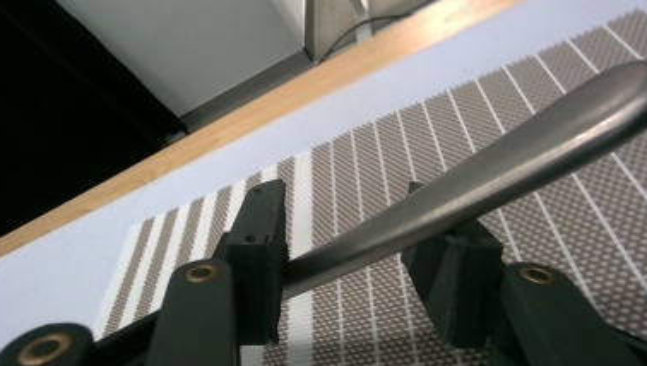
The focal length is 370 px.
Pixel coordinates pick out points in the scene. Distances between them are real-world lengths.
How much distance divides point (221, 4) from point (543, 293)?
1.697 metres

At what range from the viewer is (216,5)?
1524mm

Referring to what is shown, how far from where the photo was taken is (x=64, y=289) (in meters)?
0.261

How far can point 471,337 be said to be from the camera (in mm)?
77

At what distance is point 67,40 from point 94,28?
5.27 inches

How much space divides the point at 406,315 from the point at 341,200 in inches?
2.50

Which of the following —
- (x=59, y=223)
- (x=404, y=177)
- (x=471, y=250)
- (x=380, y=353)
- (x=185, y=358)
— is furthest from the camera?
(x=59, y=223)

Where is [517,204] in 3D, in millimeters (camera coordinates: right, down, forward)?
(68, 8, 131)

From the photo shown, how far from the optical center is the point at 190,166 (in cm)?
27.2

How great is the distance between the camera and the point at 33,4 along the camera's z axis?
1.379m

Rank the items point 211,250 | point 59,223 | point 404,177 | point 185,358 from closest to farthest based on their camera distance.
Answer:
point 185,358 < point 404,177 < point 211,250 < point 59,223

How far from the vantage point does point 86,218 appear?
31.9cm

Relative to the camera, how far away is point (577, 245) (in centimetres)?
11.4

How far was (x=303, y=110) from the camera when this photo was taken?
23.9 cm

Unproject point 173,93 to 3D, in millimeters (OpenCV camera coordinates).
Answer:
(-730, -438, 1799)

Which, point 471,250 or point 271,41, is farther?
point 271,41

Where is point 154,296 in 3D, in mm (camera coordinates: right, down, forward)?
(-94, 63, 202)

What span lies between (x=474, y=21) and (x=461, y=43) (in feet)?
0.153

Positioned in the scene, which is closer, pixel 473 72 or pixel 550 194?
pixel 550 194

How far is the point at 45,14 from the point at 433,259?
1840mm

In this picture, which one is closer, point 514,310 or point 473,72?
point 514,310

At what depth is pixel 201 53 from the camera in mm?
1665

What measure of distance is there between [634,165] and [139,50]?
6.104 ft
